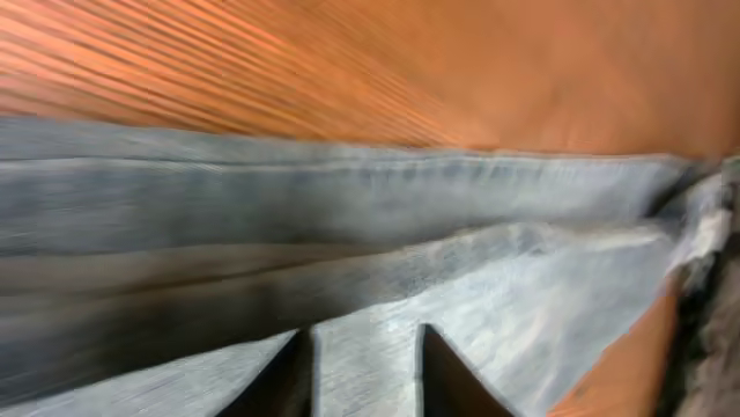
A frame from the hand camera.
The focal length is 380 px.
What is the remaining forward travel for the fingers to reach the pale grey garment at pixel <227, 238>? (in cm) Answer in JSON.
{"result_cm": 4.1}

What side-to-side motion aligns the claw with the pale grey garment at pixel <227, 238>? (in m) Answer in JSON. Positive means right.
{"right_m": -0.049}

